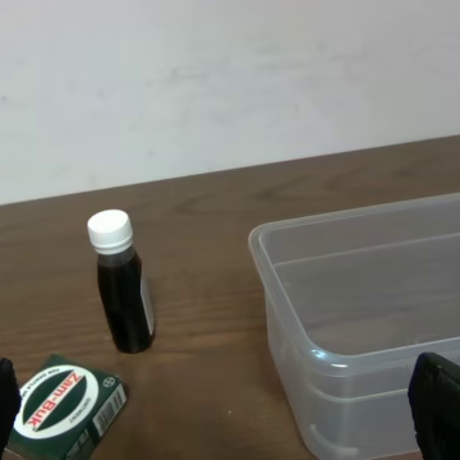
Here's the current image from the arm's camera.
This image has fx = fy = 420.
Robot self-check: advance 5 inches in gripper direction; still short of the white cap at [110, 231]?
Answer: yes
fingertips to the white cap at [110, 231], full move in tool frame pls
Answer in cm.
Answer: left 6.6 centimetres, down 5.8 centimetres and forward 19.4 centimetres
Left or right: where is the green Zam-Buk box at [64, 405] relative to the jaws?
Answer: left
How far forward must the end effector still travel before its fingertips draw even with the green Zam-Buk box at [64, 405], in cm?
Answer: approximately 12.5 centimetres
